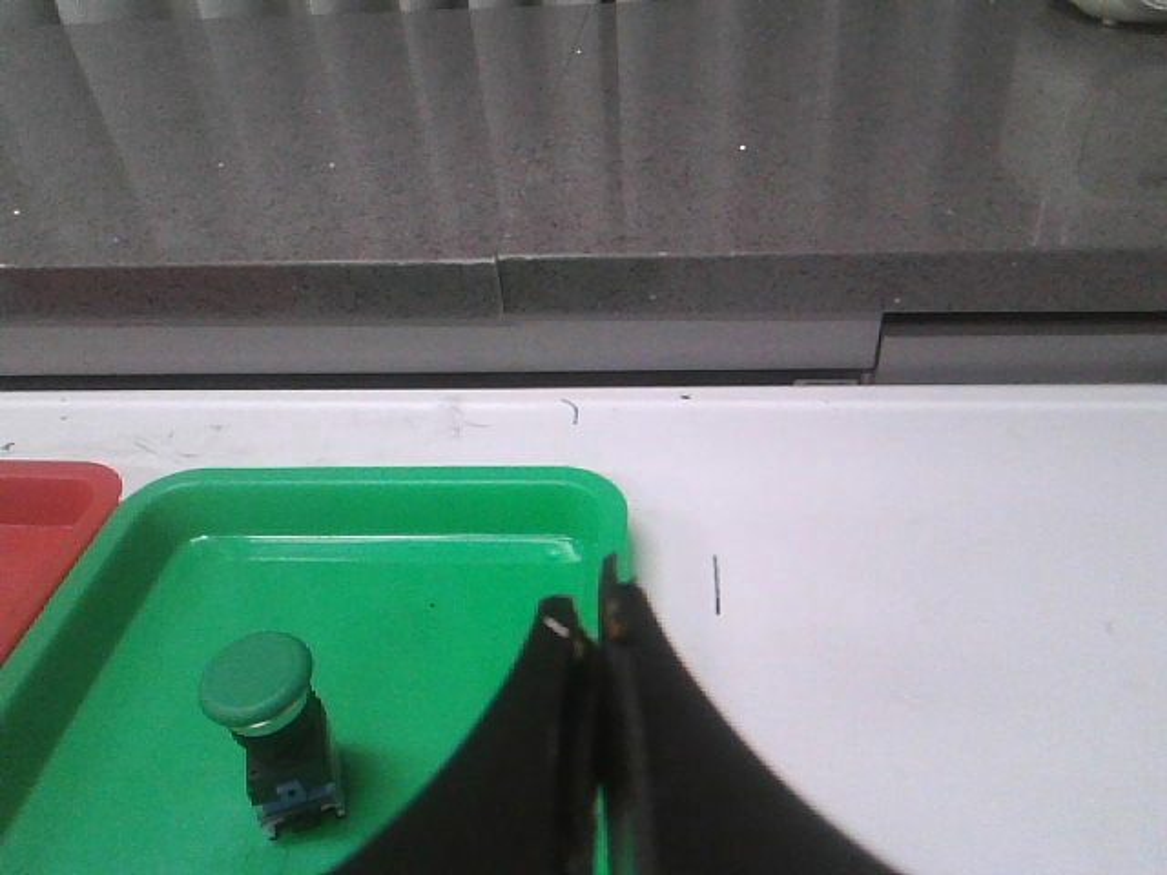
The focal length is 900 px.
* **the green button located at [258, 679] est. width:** 3.6 centimetres
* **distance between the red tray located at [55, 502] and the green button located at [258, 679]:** 25.2 centimetres
